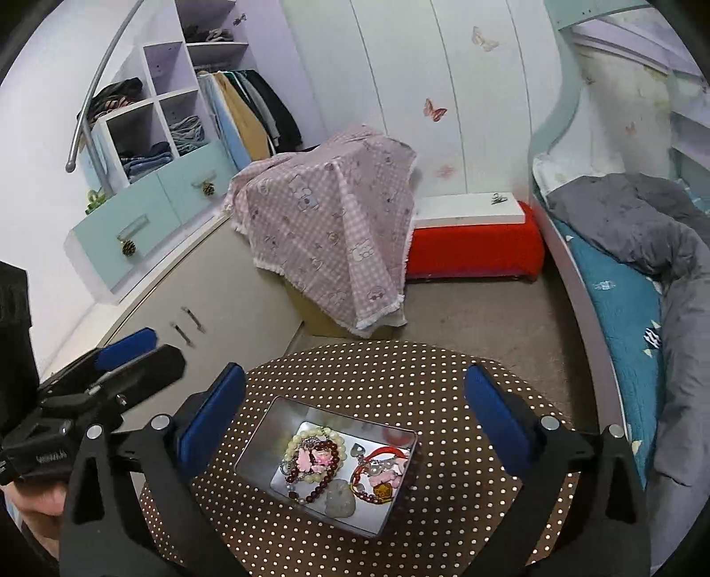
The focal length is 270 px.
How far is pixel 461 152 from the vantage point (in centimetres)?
124.8

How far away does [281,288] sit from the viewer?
124.2cm

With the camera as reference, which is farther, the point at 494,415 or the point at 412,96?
the point at 412,96

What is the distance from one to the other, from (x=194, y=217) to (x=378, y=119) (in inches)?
40.98

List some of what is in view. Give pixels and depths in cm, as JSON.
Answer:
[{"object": "pale jade pendant", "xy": [339, 503], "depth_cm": 20.1}]

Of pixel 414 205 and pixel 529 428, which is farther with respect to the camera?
pixel 414 205

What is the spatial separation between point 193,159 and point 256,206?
339mm

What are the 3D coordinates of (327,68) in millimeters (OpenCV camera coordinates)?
(-140, -1184, 1109)

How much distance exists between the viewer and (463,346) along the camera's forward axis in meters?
1.115

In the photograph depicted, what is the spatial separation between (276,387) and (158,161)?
918 millimetres

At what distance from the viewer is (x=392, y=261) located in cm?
111.2

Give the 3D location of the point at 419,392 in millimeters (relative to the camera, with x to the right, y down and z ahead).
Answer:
(72, 112, 281)

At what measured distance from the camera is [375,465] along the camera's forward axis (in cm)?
22.7

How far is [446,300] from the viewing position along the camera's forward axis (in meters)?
1.346

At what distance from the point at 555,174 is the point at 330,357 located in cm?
139.3

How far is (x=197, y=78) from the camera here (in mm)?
780

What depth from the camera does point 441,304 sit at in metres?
1.339

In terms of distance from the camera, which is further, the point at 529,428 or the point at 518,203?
the point at 518,203
